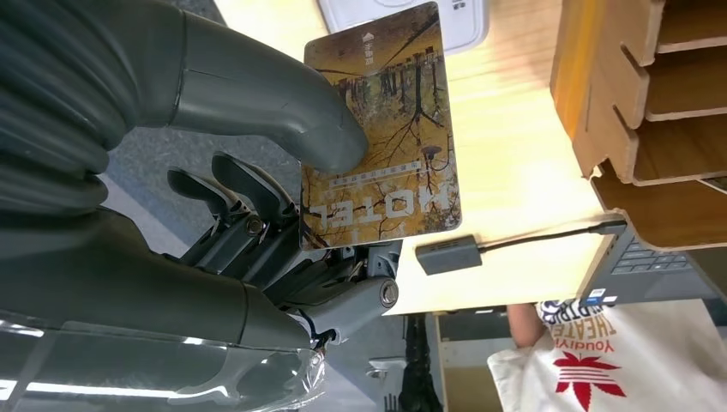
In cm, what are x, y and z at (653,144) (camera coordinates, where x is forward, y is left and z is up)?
(17.3, -13.8, 3.1)

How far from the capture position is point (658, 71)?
15.7 cm

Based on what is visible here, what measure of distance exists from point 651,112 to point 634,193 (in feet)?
0.175

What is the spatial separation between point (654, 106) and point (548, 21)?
0.108m

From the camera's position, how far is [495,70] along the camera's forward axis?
0.844 feet

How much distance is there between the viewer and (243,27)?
24.7cm

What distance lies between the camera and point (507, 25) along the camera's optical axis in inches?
9.13

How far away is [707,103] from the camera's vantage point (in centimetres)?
14.6

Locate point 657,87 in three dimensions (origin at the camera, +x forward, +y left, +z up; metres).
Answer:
(0.155, -0.125, 0.052)

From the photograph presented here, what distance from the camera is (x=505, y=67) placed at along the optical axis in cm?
25.5

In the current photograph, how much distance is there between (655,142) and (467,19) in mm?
113

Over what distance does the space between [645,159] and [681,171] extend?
0.014m

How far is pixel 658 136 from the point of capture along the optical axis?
0.175 m

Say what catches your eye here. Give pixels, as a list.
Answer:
- card (391, 137)

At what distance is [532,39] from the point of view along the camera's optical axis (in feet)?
0.782
